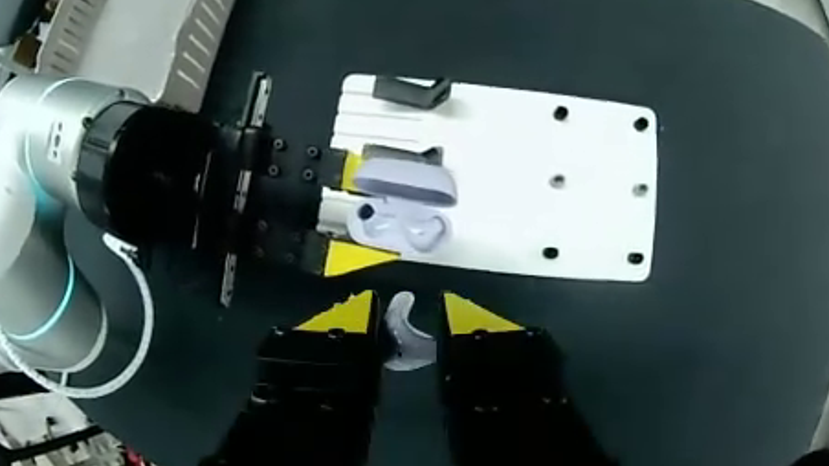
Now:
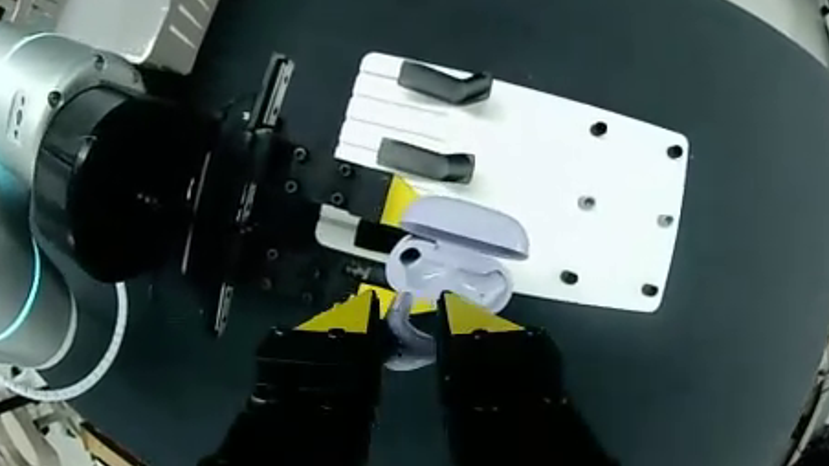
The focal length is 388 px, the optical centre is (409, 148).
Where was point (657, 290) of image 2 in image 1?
[643, 258]
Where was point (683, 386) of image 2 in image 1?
[692, 353]
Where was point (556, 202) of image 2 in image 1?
[528, 183]
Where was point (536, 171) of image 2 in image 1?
[506, 158]
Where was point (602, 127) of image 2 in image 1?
[563, 111]
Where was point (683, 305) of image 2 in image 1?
[674, 272]
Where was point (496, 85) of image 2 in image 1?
[457, 85]
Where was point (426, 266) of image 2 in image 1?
[379, 219]
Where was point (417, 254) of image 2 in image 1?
[371, 210]
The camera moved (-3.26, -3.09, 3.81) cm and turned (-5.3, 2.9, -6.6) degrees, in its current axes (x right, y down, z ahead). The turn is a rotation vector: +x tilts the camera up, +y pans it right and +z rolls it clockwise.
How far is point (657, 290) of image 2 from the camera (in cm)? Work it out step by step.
Match in image 1: (643, 258)
Lens distortion: too large to triangulate
Depth by eye: about 26.0 cm
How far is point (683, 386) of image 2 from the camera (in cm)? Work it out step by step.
Match in image 1: (692, 353)
Lens distortion: too large to triangulate
Depth by eye: about 25.6 cm
